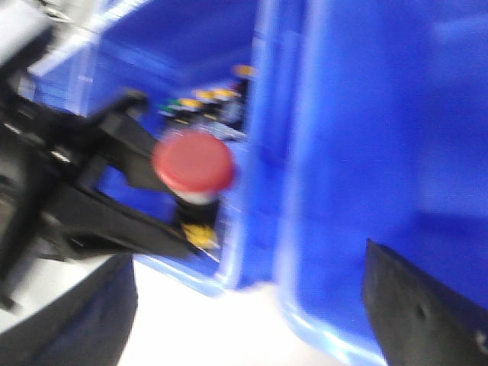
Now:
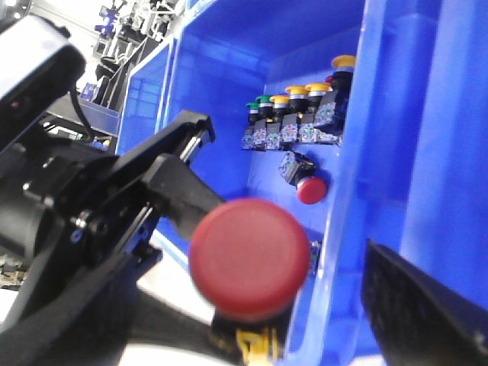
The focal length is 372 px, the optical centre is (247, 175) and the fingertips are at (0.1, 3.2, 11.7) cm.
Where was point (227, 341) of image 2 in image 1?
[175, 230]
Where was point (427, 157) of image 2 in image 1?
[304, 120]
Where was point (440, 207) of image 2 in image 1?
[313, 153]
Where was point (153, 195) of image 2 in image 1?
[109, 145]
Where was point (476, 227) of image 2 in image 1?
[332, 167]
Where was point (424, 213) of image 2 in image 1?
[304, 157]
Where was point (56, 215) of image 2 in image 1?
[39, 150]
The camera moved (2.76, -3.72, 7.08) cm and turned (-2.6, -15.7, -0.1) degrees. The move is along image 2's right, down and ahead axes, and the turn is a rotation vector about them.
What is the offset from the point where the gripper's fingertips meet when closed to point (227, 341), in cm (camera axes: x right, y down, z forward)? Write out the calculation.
In image 1: (175, 230)
Lens distortion: small
Corrected for the turn = (175, 230) rotated by (2.6, 15.7, 0.1) degrees = (278, 212)
Parallax in y = 212 - 341 = -129 px
Pixels from centre = 212 - 175 = 37 px
Depth = (focal length × move down - pixels from centre × move ahead) / parallax = (372 × (-3.72) - 37 × 7.08) / (-129) = (-1383.84 - 261.96) / (-129) = -1645.8 / (-129) = 12.8 cm
Right of the camera = (x - centre x) × depth / focal length = (227 - 247) × 12.8 / 372 = -0.7 cm
Down from the camera = (y - centre y) × depth / focal length = (341 - 175) × 12.8 / 372 = 5.7 cm
Offset = (right, down, depth) - fingertips = (-0.7, 5.7, 12.8) - (0.1, 3.2, 11.7) = (-0.8, 2.5, 1.1) cm
Would the fingertips close on that exact spot? no
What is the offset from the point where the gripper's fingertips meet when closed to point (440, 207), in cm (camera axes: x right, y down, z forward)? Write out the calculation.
In image 1: (313, 153)
Lens distortion: small
Corrected for the turn = (313, 153) rotated by (2.6, 15.7, 0.1) degrees = (427, 133)
Parallax in y = 133 - 207 = -74 px
Pixels from centre = 133 - 175 = -42 px
Depth = (focal length × move down - pixels from centre × move ahead) / parallax = (372 × (-3.72) - (-42) × 7.08) / (-74) = (-1383.84 - (-297.36)) / (-74) = -1086.48 / (-74) = 14.7 cm
Right of the camera = (x - centre x) × depth / focal length = (440 - 247) × 14.7 / 372 = 7.6 cm
Down from the camera = (y - centre y) × depth / focal length = (207 - 175) × 14.7 / 372 = 1.3 cm
Offset = (right, down, depth) - fingertips = (7.6, 1.3, 14.7) - (0.1, 3.2, 11.7) = (7.5, -1.9, 3.0) cm
Would the fingertips close on that exact spot? no
